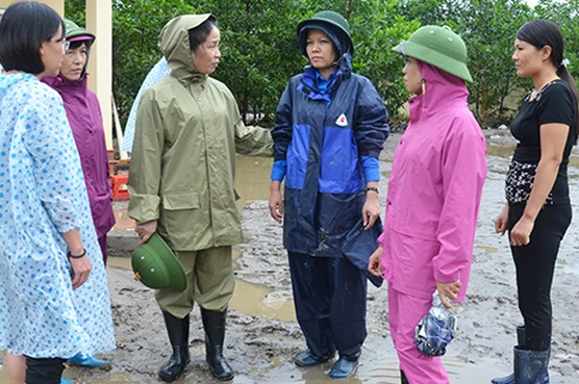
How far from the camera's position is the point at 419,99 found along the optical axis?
3.29m

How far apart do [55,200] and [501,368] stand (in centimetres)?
267

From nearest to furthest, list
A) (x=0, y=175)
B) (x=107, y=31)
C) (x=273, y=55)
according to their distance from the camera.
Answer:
(x=0, y=175)
(x=107, y=31)
(x=273, y=55)

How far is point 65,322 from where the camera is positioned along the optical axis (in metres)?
2.72

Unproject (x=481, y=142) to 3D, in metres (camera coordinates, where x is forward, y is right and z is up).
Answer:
(3.01, 0.78, 0.20)

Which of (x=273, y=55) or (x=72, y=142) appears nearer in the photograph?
(x=72, y=142)

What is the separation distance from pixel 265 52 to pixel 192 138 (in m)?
10.8

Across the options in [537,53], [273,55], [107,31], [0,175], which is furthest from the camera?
[273,55]

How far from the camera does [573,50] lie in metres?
24.1

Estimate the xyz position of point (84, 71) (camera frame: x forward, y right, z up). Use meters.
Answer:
(3.87, -1.08, 0.64)

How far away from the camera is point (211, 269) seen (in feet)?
12.7

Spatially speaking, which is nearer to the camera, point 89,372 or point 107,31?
point 89,372

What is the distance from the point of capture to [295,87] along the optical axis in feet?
13.1

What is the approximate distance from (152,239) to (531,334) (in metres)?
1.91

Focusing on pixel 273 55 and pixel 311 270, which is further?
pixel 273 55

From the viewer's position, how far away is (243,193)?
971 centimetres

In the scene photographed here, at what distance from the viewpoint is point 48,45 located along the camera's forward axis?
108 inches

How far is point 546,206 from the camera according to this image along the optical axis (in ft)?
11.5

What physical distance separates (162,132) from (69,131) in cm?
93

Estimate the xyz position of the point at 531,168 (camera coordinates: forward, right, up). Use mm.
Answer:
(3601, 1171, 116)

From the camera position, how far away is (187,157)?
12.1 feet

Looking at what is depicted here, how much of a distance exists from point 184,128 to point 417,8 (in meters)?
23.5

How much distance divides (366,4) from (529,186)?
12.4m
